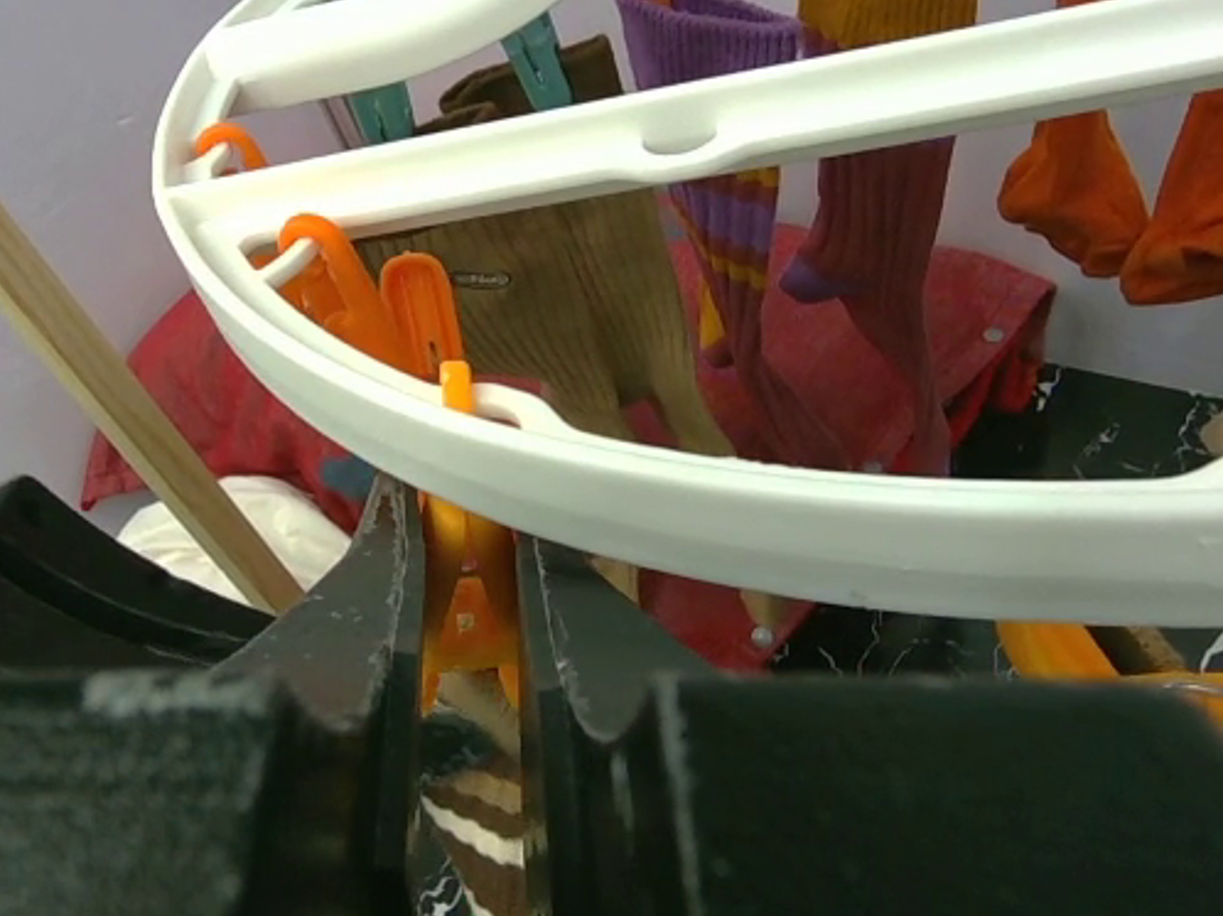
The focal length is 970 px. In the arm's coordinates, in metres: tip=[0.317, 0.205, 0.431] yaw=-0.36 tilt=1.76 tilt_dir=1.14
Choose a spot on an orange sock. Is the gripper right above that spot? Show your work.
Orange sock: at (1074, 190)
Where the gripper would land: (479, 509)
Gap right in the image ≈ 0.191 m
Gap up in the image ≈ 0.219 m
Image right, in the arm's axes = (cos(yaw), sin(yaw)) = (cos(-0.36), sin(-0.36)) = (0.936, -0.352)
Image up, in the arm's axes = (-sin(yaw), cos(yaw)) = (0.352, 0.936)
Move = gap right × image right + gap up × image up = 0.191 × (0.936, -0.352) + 0.219 × (0.352, 0.936) = (0.256, 0.138) m
New position = tip + move = (0.317, 0.205) + (0.256, 0.138) = (0.573, 0.343) m
Length of the move = √(0.256² + 0.138²) = 0.291 m
Lined up (within 0.02 m)? 0.291 ≥ 0.02, so no
